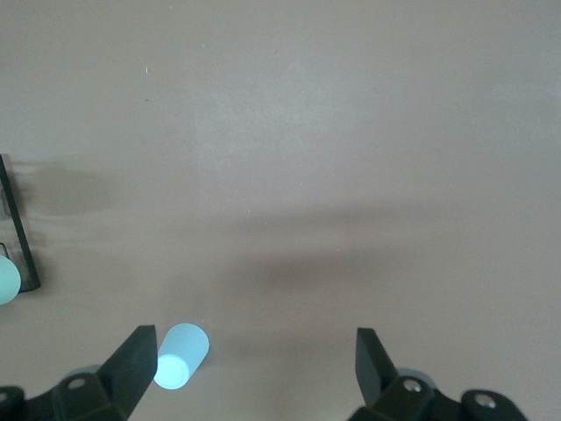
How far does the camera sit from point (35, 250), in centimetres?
55.5 centimetres
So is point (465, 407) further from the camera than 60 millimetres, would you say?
Yes
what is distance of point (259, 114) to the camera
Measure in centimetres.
51.4 centimetres
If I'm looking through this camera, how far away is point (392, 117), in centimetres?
51.0 centimetres
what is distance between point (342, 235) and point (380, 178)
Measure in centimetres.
10.7 centimetres
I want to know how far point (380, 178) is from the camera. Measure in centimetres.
52.4 centimetres
